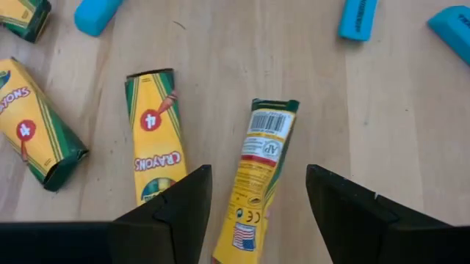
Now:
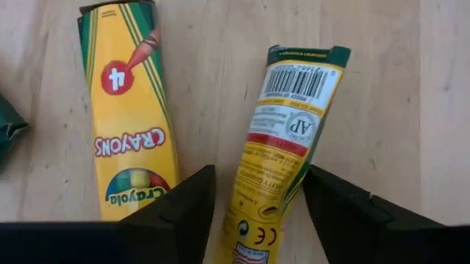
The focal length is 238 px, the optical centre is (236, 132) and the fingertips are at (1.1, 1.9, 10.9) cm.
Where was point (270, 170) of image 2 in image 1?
[254, 175]
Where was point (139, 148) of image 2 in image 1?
[164, 165]
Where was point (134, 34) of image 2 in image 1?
[161, 92]
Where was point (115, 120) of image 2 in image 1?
[149, 147]
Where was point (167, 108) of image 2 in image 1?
[182, 139]
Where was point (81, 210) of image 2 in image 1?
[120, 209]
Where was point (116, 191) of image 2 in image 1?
[148, 193]
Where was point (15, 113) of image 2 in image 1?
[82, 143]
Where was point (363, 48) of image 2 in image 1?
[310, 97]
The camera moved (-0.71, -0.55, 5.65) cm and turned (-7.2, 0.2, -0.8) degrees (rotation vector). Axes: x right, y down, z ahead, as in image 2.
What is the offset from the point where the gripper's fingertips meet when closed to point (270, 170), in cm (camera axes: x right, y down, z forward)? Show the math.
Match in image 1: (254, 175)
Lens distortion: small
Corrected for the turn = (254, 175) rotated by (7.2, -0.2, 0.8) degrees = (253, 145)
Parallax in y = 145 - 170 = -25 px
Pixels from centre = 145 - 132 = 13 px
Depth = (focal length · move down - pixels from centre · move ahead) / parallax = (238 · (-0.55) - 13 · 5.65) / (-25) = (-130.9 - 73.45) / (-25) = -204.35 / (-25) = 8.2 cm
Right of the camera = (x - centre x) · depth / focal length = (270 - 236) · 8.2 / 238 = 1.2 cm
Down from the camera = (y - centre y) · depth / focal length = (170 - 132) · 8.2 / 238 = 1.3 cm
From the fingertips = (right, down, depth) - fingertips = (1.2, 1.3, 8.2) - (1.1, 1.9, 10.9) = (0.1, -0.6, -2.7) cm
Between the fingers? maybe
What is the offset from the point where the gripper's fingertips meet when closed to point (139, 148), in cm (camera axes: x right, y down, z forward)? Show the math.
Match in image 1: (164, 165)
Lens distortion: small
Corrected for the turn = (164, 165) rotated by (7.2, -0.2, 0.8) degrees = (164, 134)
Parallax in x = 164 - 139 = 25 px
Pixels from centre = 164 - 236 = -72 px
Depth = (focal length · move right - pixels from centre · move ahead) / parallax = (238 · (-0.71) - (-72) · 5.65) / 25 = (-168.98 - (-406.8)) / 25 = 237.82 / 25 = 9.5 cm
Right of the camera = (x - centre x) · depth / focal length = (139 - 236) · 9.5 / 238 = -3.9 cm
Down from the camera = (y - centre y) · depth / focal length = (148 - 132) · 9.5 / 238 = 0.6 cm
From the fingertips = (right, down, depth) - fingertips = (-3.9, 0.6, 9.5) - (1.1, 1.9, 10.9) = (-5.0, -1.3, -1.4) cm
Between the fingers? maybe
